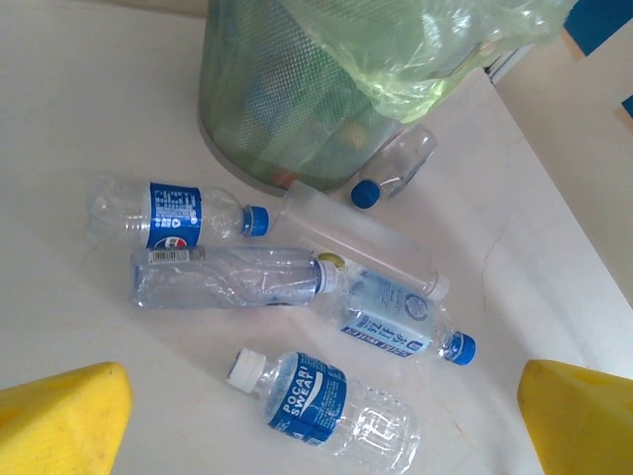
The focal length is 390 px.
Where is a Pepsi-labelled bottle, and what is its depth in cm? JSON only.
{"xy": [169, 212], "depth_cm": 32.1}
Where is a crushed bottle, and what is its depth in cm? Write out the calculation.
Pixel: (228, 278)
Edges: (134, 278), (337, 274)
Size in the image = sqrt((337 - 134)^2 + (278 - 274)^2) = 203 px
Real size: about 17.6 cm
Distance = focal length * real size / size in the image = 390 * 17.6 / 203 = 33.8 cm
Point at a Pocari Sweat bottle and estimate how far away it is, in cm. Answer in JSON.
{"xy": [326, 401], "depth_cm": 29.6}
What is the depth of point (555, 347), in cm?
50.8
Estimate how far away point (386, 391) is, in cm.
38.5
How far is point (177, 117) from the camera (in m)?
0.441
